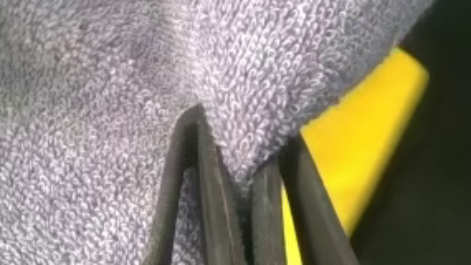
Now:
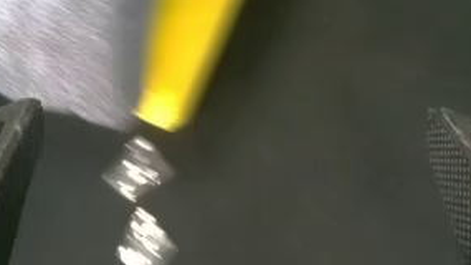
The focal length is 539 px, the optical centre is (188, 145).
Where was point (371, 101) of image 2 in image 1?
out of view
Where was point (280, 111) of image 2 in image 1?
out of view
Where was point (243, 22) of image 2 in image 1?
[368, 216]
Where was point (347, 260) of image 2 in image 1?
out of view
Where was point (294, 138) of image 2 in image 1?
out of view
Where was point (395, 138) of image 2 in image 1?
out of view
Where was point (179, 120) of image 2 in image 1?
out of view
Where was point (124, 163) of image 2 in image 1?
out of view
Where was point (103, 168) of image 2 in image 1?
out of view
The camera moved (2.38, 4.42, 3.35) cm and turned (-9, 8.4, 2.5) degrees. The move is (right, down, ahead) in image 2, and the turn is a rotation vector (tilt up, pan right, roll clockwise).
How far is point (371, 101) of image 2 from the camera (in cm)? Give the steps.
Same point in image 1: out of view, so can't triangulate
Estimated depth ≈ 22.1 cm
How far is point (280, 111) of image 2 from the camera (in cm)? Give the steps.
Same point in image 1: out of view, so can't triangulate
Estimated depth ≈ 23.4 cm
